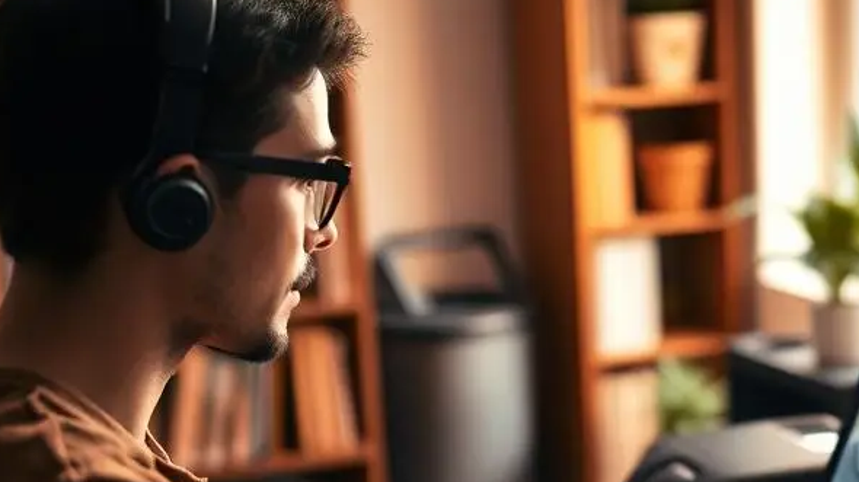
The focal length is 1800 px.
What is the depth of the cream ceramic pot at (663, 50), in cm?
360.5
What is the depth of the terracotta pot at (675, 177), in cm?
370.1
